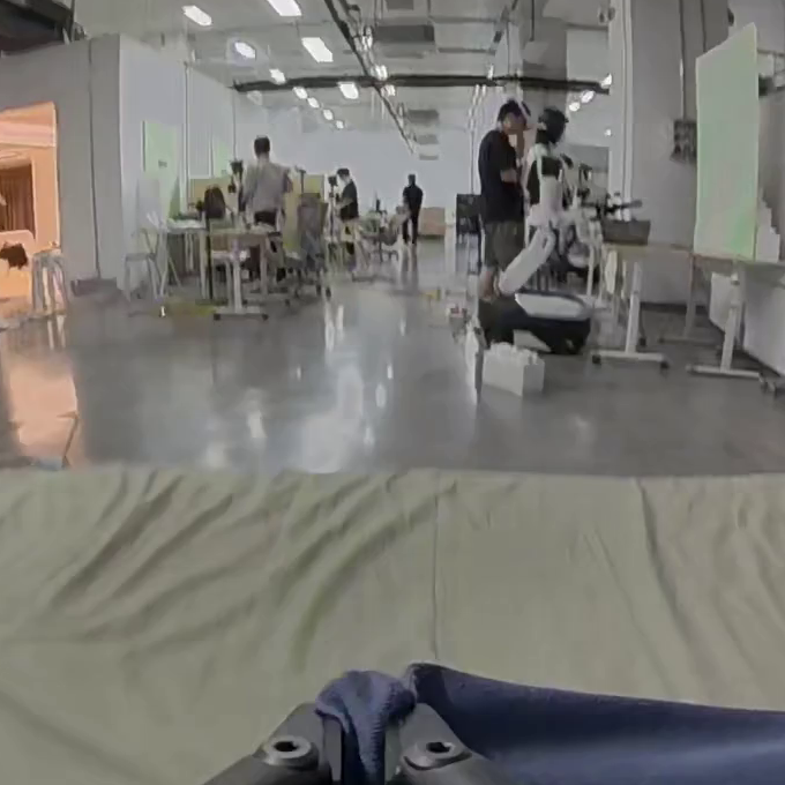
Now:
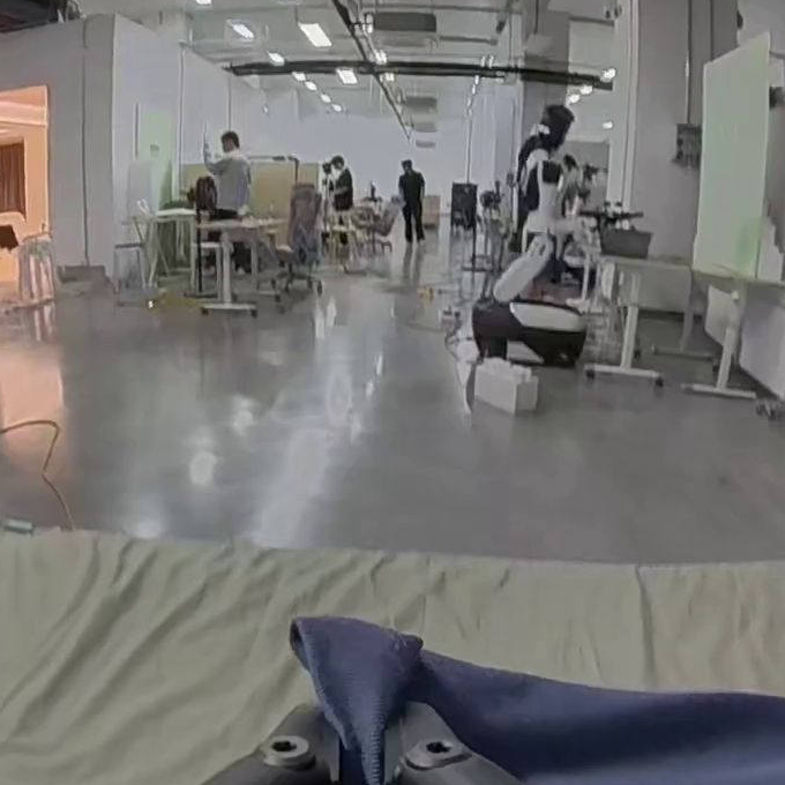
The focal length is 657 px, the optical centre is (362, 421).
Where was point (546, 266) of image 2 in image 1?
[549, 260]
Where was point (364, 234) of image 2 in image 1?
[370, 244]
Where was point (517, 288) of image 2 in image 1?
[521, 279]
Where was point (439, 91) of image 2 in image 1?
[440, 103]
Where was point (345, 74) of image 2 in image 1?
[347, 88]
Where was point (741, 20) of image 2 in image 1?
[732, 17]
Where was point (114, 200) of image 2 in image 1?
[124, 214]
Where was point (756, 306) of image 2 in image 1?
[757, 288]
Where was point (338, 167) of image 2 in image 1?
[344, 180]
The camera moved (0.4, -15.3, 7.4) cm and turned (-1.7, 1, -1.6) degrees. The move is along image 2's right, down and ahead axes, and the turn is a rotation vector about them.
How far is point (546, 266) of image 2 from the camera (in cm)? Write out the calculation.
In image 1: (549, 260)
Lens distortion: too large to triangulate
Estimated depth: about 390.0 cm
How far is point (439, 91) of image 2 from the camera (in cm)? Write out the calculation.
In image 1: (440, 103)
Lens distortion: too large to triangulate
Estimated depth: about 653.9 cm
